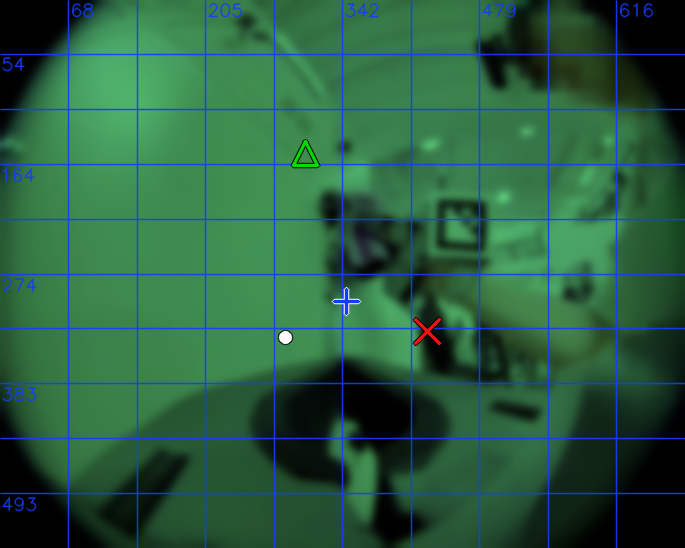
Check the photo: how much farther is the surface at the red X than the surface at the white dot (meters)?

0.953 meters.

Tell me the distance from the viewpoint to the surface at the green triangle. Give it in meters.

0.195 meters.

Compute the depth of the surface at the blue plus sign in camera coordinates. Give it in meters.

0.230 meters.

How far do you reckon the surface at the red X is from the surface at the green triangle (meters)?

1.259 meters.

